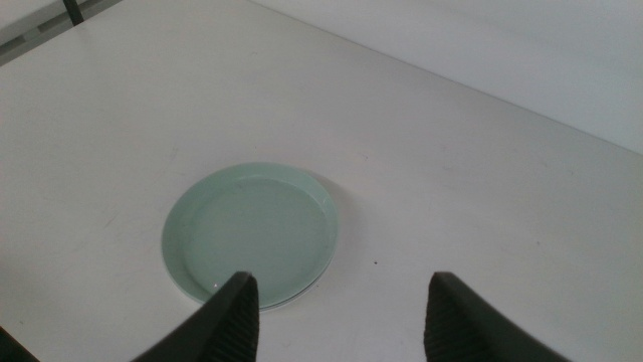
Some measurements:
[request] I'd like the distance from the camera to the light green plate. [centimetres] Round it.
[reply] 51 cm
